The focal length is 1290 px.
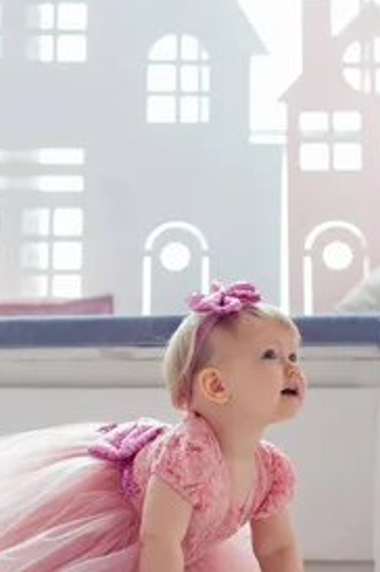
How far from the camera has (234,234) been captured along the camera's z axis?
326 cm

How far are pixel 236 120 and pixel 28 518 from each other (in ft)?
6.66

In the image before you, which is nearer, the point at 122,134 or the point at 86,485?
the point at 86,485

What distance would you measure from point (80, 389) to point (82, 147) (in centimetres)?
137

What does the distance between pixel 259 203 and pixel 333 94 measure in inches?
13.2

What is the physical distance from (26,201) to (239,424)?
6.27 feet

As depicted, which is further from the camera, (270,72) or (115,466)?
(270,72)

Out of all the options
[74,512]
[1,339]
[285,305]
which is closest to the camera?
[74,512]

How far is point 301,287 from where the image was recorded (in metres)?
3.23

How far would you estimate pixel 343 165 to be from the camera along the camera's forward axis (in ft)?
10.8

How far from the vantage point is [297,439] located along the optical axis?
1999 mm

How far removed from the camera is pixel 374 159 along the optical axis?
3271mm

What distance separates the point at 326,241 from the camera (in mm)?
3242

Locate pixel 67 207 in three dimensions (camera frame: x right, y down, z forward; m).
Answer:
(-0.31, -0.20, 3.27)

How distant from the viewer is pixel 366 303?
274cm

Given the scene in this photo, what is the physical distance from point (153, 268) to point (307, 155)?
0.49 m

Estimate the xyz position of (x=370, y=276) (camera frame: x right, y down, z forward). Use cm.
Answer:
(39, -2, 280)

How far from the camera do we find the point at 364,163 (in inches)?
129

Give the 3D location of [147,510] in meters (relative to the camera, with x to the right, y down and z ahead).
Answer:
(-0.05, 0.24, 1.39)

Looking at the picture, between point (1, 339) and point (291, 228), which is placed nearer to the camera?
point (1, 339)

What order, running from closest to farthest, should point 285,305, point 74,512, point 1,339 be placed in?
point 74,512, point 1,339, point 285,305

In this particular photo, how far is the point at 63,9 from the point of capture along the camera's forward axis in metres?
3.36

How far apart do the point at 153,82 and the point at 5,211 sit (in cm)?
51
